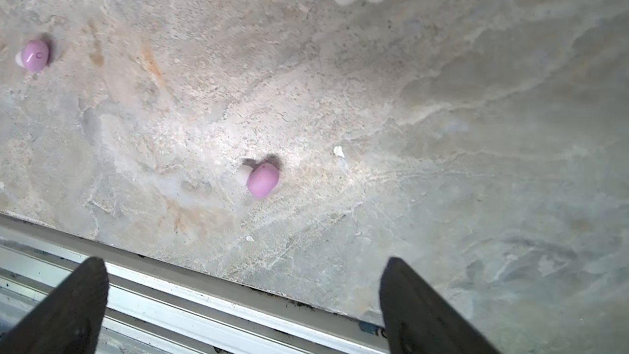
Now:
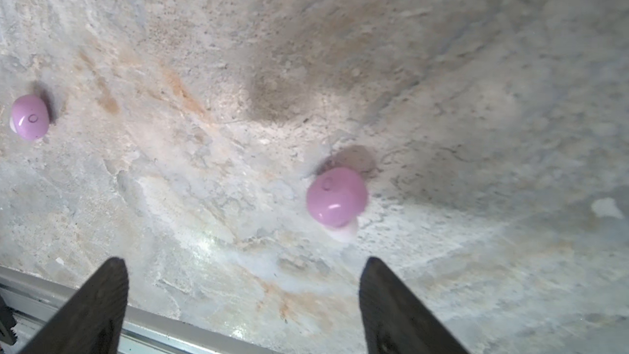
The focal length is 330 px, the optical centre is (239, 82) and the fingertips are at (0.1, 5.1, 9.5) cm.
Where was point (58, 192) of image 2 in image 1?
[27, 120]
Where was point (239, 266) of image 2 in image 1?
[155, 187]
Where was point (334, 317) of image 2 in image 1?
[208, 227]
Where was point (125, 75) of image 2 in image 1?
[116, 42]
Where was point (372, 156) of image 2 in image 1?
[246, 114]
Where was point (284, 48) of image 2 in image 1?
[213, 46]
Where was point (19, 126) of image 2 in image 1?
[26, 60]
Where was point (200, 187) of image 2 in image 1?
[143, 125]
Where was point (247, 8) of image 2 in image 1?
[199, 21]
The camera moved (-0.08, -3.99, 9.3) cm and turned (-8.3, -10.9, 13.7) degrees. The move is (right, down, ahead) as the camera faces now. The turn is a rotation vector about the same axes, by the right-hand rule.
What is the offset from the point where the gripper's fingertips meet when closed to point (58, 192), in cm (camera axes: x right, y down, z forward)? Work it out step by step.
Match in image 1: (27, 120)
Lens distortion: small
With the camera's turn undone = (27, 120) rotated by (8.3, 10.9, -13.7) degrees = (116, 108)
Parallax in y = 108 − 192 = -84 px
Pixels from centre = 108 − 82 = 26 px
Depth = (focal length × move down − pixels from centre × move ahead) ÷ parallax = (330 × (-3.99) − 26 × 9.3) ÷ (-84) = (-1316.7 − 241.8) ÷ (-84) = -1558.5 ÷ (-84) = 18.6 cm
Right of the camera ≈ -10.2 cm
Down from the camera ≈ 5.7 cm
From the fingertips = (right, down, depth) − fingertips = (-10.2, 5.7, 18.6) − (0.1, 5.1, 9.5) = (-10.3, 0.6, 9.1) cm
Would closing now pinch that exact spot? no
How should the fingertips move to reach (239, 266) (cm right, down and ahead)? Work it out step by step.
Match in image 1: (155, 187)
Lens distortion: small
With the camera's turn undone = (155, 187) rotated by (8.3, 10.9, -13.7) degrees = (241, 143)
Parallax in y = 143 − 266 = -123 px
Pixels from centre = 143 − 82 = 61 px
Depth = (focal length × move down − pixels from centre × move ahead) ÷ parallax = (330 × (-3.99) − 61 × 9.3) ÷ (-123) = (-1316.7 − 567.3) ÷ (-123) = -1884 ÷ (-123) = 15.3 cm
Right of the camera ≈ 0.0 cm
Down from the camera ≈ 7.9 cm
From the fingertips = (right, down, depth) − fingertips = (0.0, 7.9, 15.3) − (0.1, 5.1, 9.5) = (-0.1, 2.8, 5.8) cm
Would closing now pinch that exact spot? no
